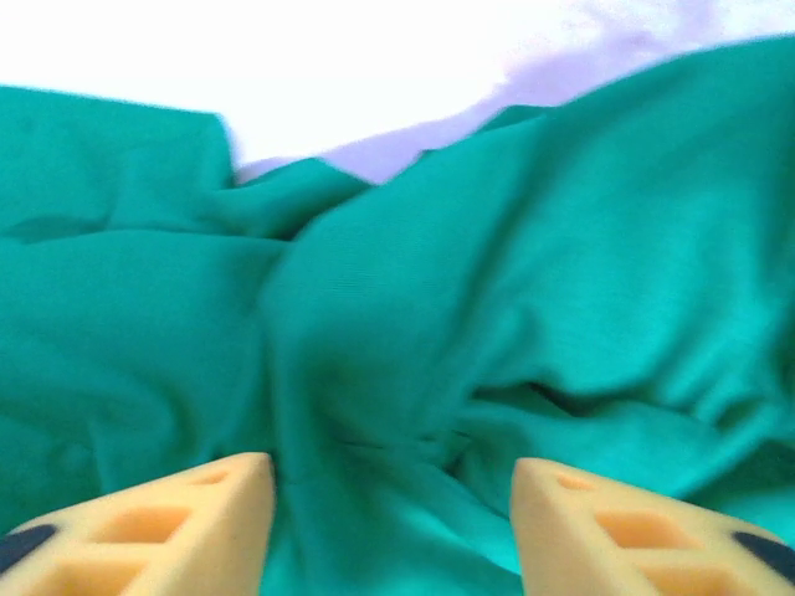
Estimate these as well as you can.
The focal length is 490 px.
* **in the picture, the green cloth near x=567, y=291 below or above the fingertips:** Above
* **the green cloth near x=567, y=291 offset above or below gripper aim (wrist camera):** Up 14 millimeters
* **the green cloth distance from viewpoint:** 138 millimeters
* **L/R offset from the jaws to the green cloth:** Right 49 millimeters
